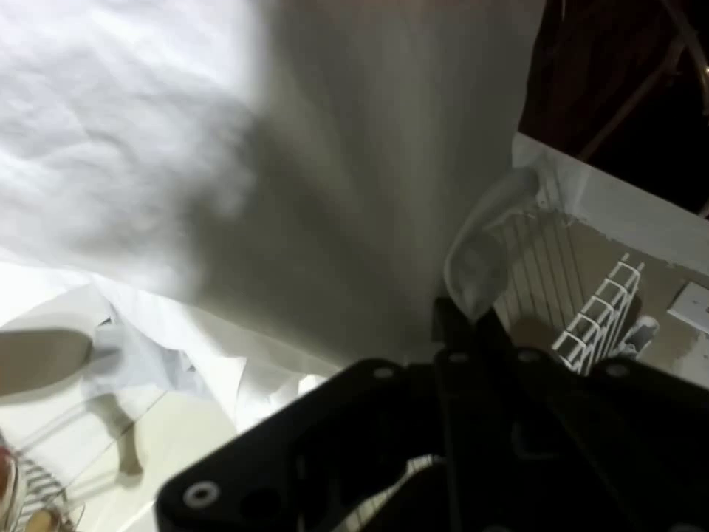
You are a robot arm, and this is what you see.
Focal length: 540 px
Input: Report the depth value at the point at (80, 446). Give it in m.
Output: 0.556 m
Input: Is the point at (186, 83) further away from the camera than the point at (611, 46)? True or false?
Output: false
Input: Depth to the point at (456, 272), please. Give it in m.
Output: 0.174 m
